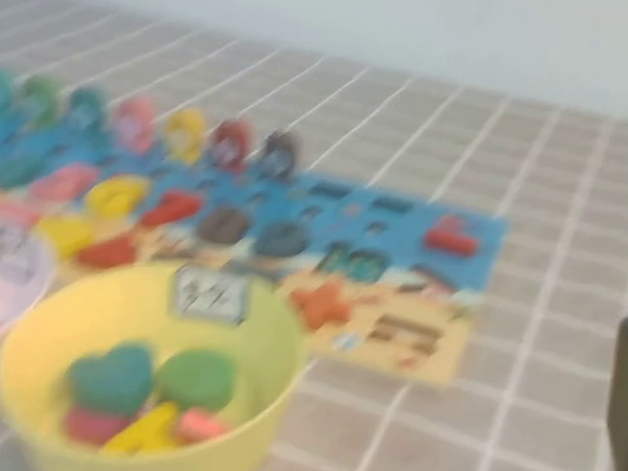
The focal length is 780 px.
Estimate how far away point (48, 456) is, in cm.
27.5
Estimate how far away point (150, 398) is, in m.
0.34
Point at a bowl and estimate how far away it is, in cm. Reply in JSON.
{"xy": [132, 303], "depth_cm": 36.7}
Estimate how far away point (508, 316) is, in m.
0.44
